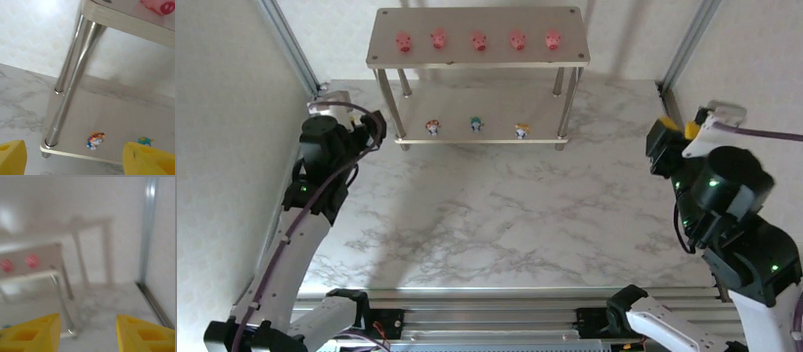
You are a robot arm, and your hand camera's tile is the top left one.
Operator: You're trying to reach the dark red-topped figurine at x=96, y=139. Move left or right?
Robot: Right
